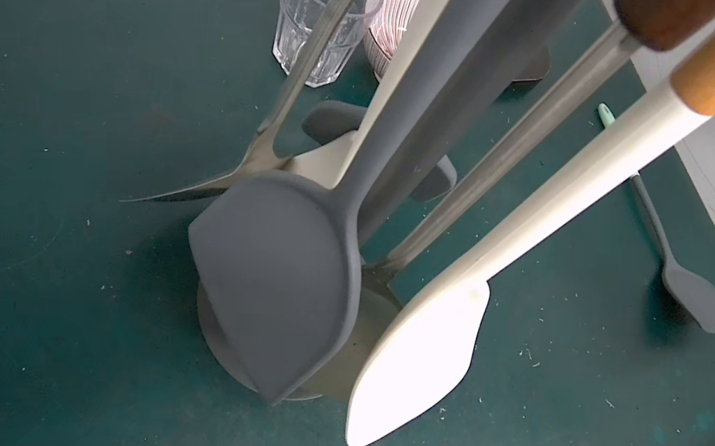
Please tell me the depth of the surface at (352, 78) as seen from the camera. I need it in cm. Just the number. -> 48.1
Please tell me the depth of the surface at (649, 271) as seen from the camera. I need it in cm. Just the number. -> 54.0
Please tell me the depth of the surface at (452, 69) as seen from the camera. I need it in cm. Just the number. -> 12.5
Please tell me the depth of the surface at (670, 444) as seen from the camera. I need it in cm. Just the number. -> 43.5
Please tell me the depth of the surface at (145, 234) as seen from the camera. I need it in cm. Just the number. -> 33.7
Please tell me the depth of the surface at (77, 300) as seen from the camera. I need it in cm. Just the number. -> 30.3
